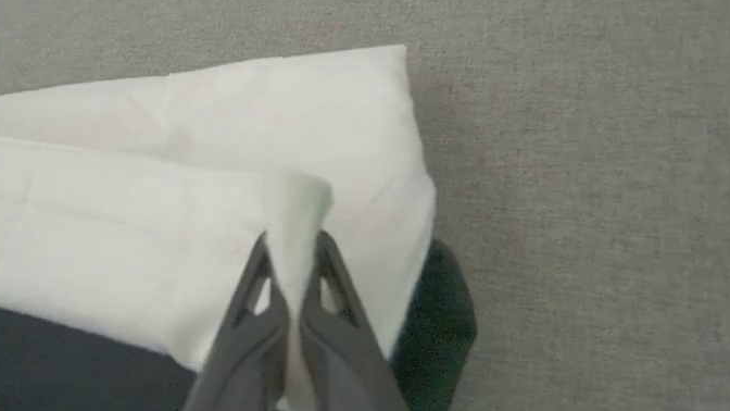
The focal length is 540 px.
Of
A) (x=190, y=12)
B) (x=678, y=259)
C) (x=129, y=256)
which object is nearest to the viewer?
(x=129, y=256)

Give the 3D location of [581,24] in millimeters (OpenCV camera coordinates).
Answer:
(90, -76, 232)

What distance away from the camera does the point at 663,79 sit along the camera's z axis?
210mm

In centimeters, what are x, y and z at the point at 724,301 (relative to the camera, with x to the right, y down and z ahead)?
(10.2, 2.7, 16.6)

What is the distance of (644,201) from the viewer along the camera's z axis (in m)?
0.18

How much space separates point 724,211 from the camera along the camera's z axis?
0.588ft

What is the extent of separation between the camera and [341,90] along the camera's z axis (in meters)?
0.20

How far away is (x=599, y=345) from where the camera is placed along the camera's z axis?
0.17 m

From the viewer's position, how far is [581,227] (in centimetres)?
18.5

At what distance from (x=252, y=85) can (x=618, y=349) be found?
0.505 feet

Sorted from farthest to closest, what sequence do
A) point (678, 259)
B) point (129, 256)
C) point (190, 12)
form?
point (190, 12), point (678, 259), point (129, 256)

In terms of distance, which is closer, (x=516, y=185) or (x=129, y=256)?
(x=129, y=256)

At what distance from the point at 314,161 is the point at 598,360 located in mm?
104

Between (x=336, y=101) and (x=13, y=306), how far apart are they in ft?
0.41

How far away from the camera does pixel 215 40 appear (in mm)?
277

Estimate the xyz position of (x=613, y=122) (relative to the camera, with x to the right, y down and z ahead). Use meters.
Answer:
(0.088, -0.030, 0.203)

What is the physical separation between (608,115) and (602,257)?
0.188 ft

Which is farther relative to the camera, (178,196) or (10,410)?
(10,410)

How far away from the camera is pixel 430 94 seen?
8.92 inches

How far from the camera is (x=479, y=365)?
16.9 cm

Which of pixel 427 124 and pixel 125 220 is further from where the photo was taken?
pixel 427 124

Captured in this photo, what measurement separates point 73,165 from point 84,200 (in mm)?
14

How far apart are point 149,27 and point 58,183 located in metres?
0.18
